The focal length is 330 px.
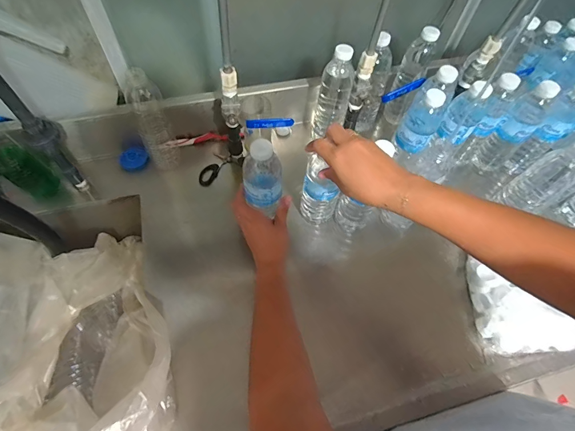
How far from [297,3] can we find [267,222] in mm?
519

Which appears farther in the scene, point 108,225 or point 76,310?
point 108,225

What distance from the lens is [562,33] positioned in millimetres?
711

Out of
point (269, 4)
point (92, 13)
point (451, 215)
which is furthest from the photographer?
point (269, 4)

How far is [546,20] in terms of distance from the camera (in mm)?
743

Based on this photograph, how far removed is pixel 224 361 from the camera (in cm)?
54.4

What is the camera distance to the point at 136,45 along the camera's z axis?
601 mm

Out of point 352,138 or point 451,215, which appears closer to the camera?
point 451,215

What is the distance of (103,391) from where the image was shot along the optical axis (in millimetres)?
454

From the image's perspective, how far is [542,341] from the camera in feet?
1.711

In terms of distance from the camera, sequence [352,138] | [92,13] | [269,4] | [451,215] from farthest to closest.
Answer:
[269,4] → [92,13] → [352,138] → [451,215]

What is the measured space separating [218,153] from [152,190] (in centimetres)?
15.7

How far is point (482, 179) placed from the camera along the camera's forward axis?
70.9 centimetres

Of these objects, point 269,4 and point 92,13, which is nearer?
point 92,13

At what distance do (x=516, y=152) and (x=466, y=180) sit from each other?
10.2 centimetres

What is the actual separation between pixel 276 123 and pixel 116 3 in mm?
334

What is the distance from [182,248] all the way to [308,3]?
588 millimetres

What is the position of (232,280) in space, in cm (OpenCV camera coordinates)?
(-10.0, 11.5, 59.1)

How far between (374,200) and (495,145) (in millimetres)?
430

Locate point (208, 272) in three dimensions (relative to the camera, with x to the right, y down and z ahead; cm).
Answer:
(-14.1, 10.1, 58.8)

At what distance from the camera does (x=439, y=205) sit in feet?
1.187

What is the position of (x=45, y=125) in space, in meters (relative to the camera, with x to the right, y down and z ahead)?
(-0.385, -0.142, 0.515)

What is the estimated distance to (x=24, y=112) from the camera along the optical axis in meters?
0.484
